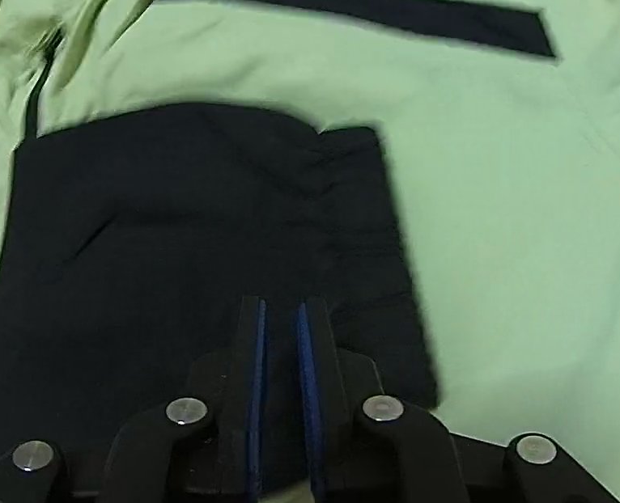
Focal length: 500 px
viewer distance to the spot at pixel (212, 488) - 2.6 inches.
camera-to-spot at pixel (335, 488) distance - 2.7 inches.
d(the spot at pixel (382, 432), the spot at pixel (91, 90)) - 9.0 inches.
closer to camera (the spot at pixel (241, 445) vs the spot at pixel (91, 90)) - The spot at pixel (241, 445).
